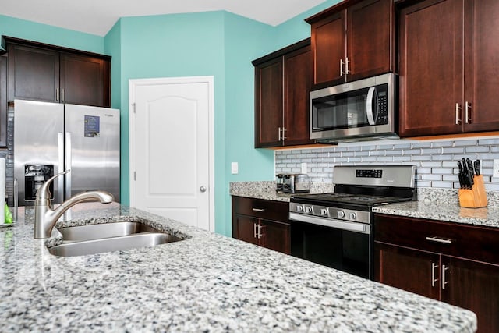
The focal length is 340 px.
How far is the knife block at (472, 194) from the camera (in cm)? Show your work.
Edge pixels: (474, 175), (474, 208)
True size ≈ 19.9 cm
Size in pixels = 208 - 175 = 33 px
Distance from the camera = focal length × true size / size in pixels = 340 × 19.9 / 33 = 205.0 cm
